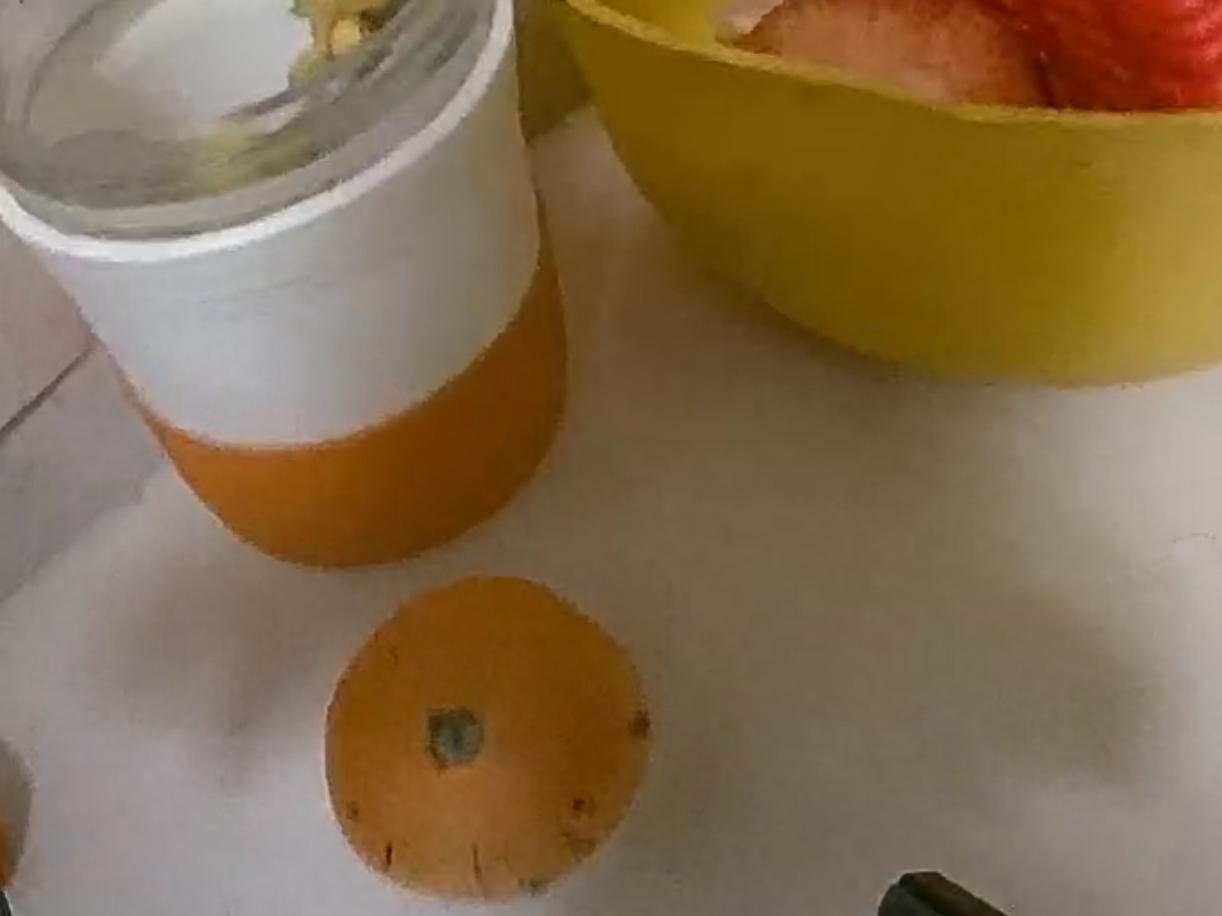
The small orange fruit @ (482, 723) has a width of 4.4 cm.
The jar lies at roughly 17.9 cm from the camera.
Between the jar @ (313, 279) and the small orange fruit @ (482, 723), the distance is 6.5 cm.
